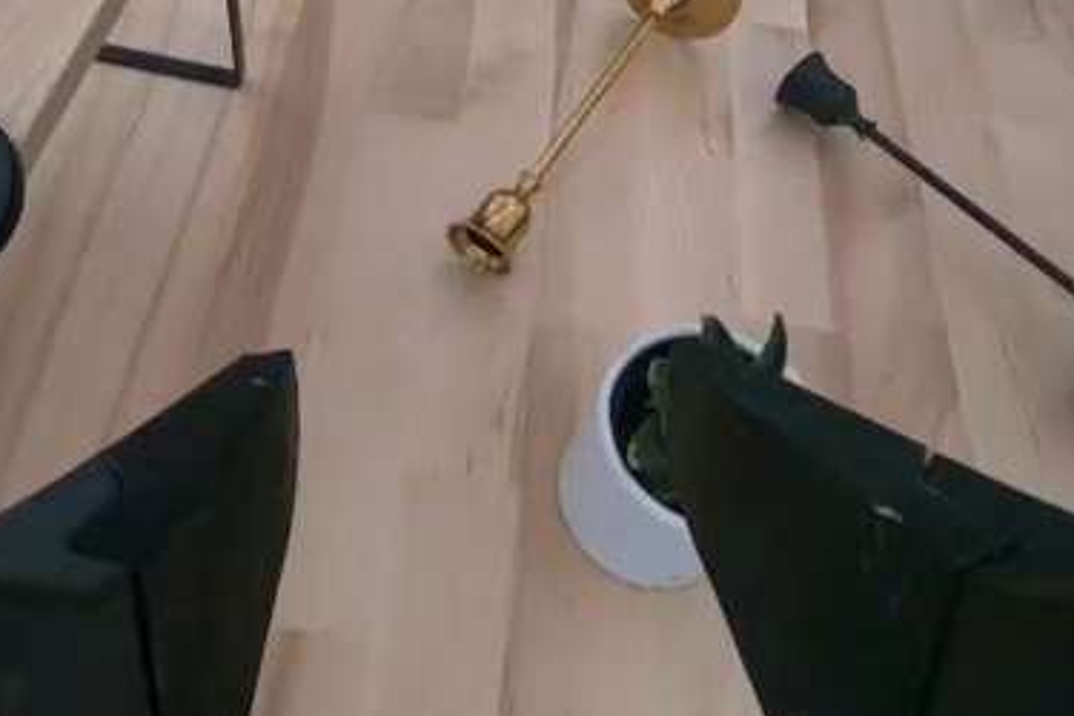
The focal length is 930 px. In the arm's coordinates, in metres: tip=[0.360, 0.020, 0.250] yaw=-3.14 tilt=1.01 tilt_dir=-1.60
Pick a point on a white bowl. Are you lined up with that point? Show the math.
White bowl: pixel (640, 473)
Where the gripper would land if lowered straight down: below the image
Offset right in the image ≈ 0.075 m
Offset up in the image ≈ 0.069 m
Image right, in the arm's axes = (cos(yaw), sin(yaw)) = (cos(-3.14), sin(-3.14)) = (-1.000, -0.002)
Image up, in the arm's axes = (-sin(yaw), cos(yaw)) = (0.002, -1.000)
Move = offset right × image right + offset up × image up = 0.075 × (-1.000, -0.002) + 0.069 × (0.002, -1.000) = (-0.075, -0.069) m
Target = tip + move = (0.360, 0.020) + (-0.075, -0.069) = (0.285, -0.049) m
Distance to move = √((-0.075)² + (-0.069)²) = 0.102 m
Lined up (within 0.02 m)? 0.102 ≥ 0.02, so no
